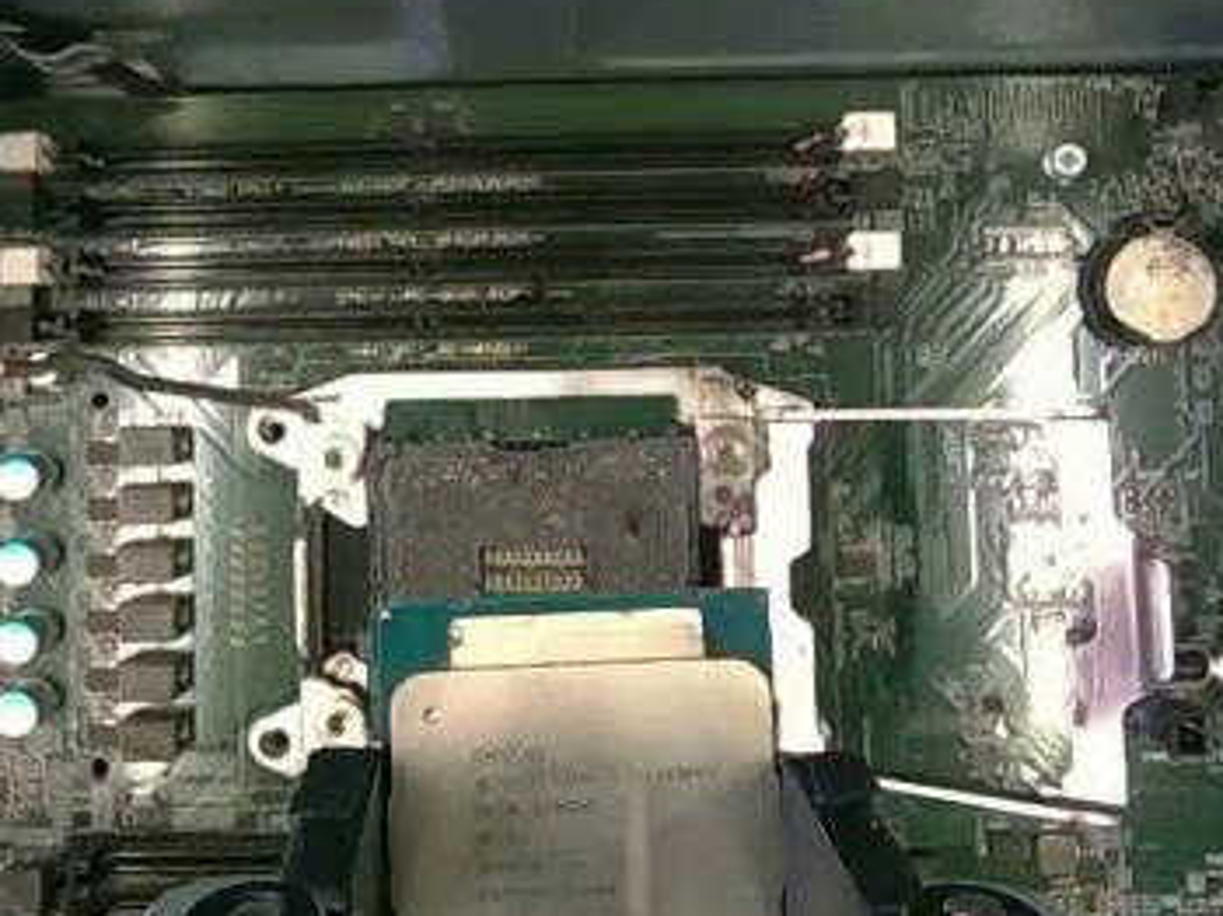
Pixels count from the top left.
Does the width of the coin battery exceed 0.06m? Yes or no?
No

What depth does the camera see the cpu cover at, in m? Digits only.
0.243

